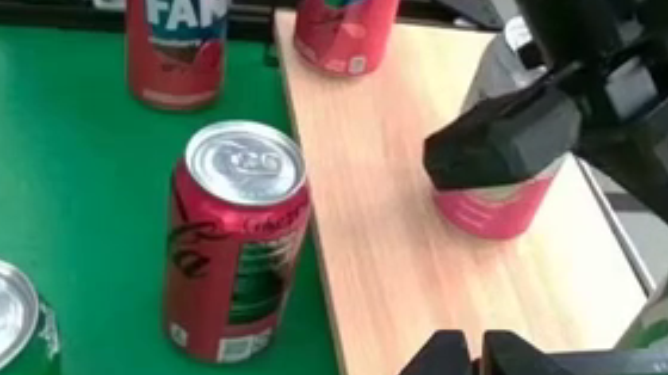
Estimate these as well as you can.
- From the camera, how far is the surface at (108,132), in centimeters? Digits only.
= 52.9
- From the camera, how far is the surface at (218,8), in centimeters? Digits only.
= 50.6
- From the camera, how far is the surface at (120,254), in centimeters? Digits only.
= 45.9
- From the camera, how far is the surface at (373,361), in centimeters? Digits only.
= 38.2
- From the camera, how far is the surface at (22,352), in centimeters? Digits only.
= 27.1
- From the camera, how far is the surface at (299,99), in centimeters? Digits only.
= 52.2
